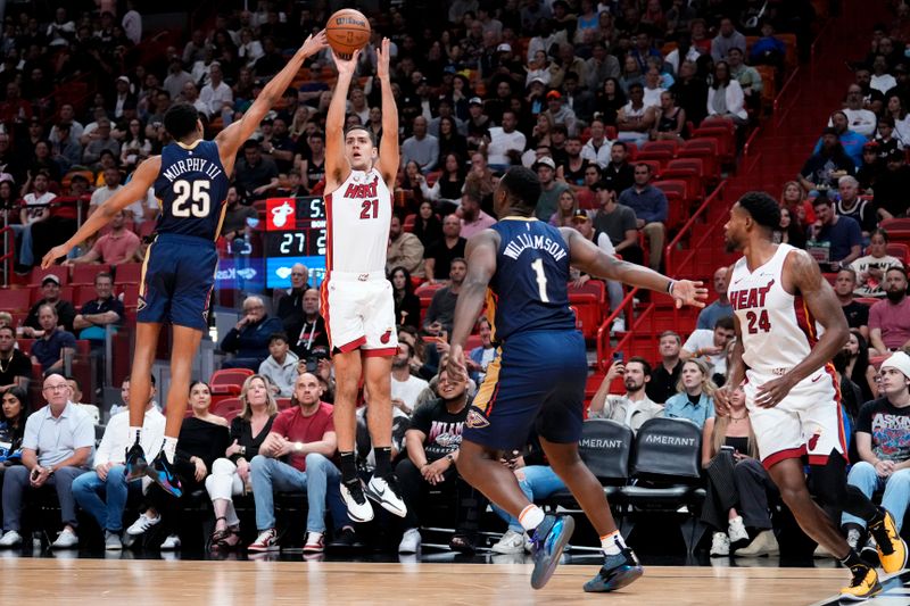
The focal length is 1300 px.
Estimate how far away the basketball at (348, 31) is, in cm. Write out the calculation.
Endpoints: (348, 8), (348, 59)
Physical size ≈ 32.6 cm
Apparent size = 59 − 8 = 51 px
Depth = focal length × physical size ÷ apparent size = 1300 × 32.6 ÷ 51 = 831.0 cm
